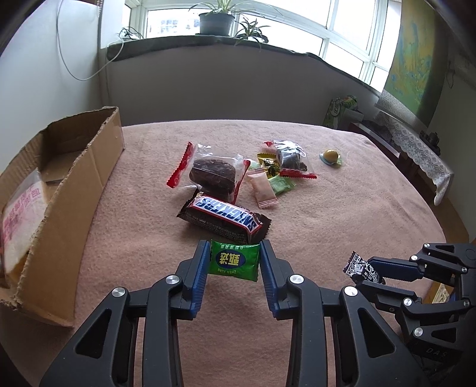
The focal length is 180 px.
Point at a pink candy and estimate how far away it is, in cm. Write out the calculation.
Location: (263, 192)
Opposite edges: (253, 191), (270, 184)
Size in pixels = sqrt((270 - 253)^2 + (191 - 184)^2) = 18 px
Real size: about 2.0 cm
Distance from the camera = focal length * real size / size in pixels = 180 * 2.0 / 18 = 20.0 cm
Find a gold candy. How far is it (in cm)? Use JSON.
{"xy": [267, 162], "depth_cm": 22.5}
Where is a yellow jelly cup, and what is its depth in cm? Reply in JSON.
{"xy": [330, 156], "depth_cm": 26.8}
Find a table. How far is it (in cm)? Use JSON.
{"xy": [357, 208], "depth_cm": 20.6}
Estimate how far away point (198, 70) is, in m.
0.56
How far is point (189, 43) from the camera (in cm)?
47.2
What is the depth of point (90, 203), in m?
0.14
